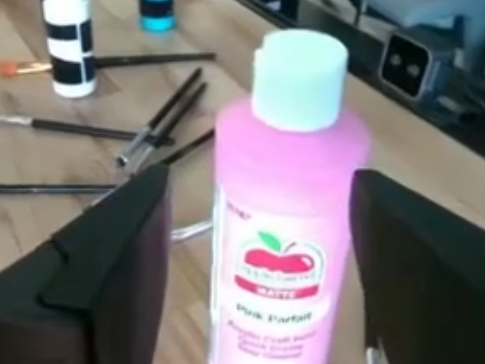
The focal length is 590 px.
Width across the white cap located at [303, 58], please.
a: 0.053 m b: 0.026 m c: 0.013 m
b
Estimate depth: the tall pink squeeze bottle located at [290, 140].
a: 0.486 m b: 0.245 m c: 0.174 m d: 0.345 m
c
Checking: how far is the white cap located at [303, 58] from my camera right now?
a: 0.090 m b: 0.172 m
b
